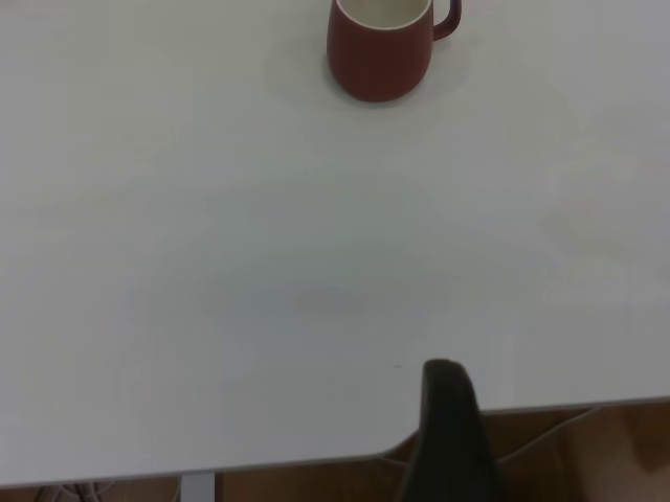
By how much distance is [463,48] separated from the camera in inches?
23.81

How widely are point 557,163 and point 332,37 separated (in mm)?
219

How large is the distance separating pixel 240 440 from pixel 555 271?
0.893ft

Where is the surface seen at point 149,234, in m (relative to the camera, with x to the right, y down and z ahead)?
(-0.154, -0.019, 0.515)

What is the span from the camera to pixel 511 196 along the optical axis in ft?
1.759

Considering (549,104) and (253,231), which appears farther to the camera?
(549,104)

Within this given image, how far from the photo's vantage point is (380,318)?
1.600 ft

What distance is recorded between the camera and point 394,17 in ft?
1.806

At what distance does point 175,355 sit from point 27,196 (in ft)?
0.621

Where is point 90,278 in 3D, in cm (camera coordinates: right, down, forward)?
(-19.4, 1.6, 49.8)

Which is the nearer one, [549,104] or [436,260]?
[436,260]

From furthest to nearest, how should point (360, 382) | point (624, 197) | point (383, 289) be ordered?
1. point (624, 197)
2. point (383, 289)
3. point (360, 382)

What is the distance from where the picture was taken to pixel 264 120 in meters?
0.565

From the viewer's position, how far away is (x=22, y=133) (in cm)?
55.5

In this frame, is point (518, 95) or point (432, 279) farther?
point (518, 95)

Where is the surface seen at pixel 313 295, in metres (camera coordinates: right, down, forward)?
(-0.022, 0.029, 0.495)

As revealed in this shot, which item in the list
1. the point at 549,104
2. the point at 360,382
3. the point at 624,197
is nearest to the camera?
the point at 360,382

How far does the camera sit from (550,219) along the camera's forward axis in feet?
1.730

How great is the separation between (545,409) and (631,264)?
0.142 meters

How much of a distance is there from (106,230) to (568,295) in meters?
0.368

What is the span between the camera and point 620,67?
23.53 inches

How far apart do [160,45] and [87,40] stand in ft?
0.224

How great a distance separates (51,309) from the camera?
0.486m
